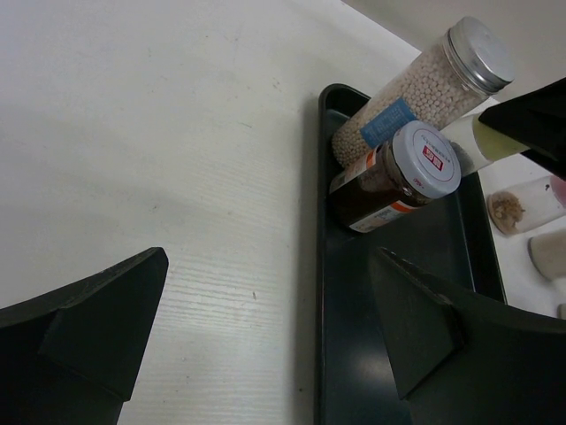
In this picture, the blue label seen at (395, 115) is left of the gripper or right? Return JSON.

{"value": "right"}

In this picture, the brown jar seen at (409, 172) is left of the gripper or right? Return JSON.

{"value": "right"}

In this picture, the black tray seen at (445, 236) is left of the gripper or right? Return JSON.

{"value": "right"}

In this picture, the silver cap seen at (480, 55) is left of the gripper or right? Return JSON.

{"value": "right"}

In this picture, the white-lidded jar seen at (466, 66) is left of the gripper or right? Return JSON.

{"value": "right"}

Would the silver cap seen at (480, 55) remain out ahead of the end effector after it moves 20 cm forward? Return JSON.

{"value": false}

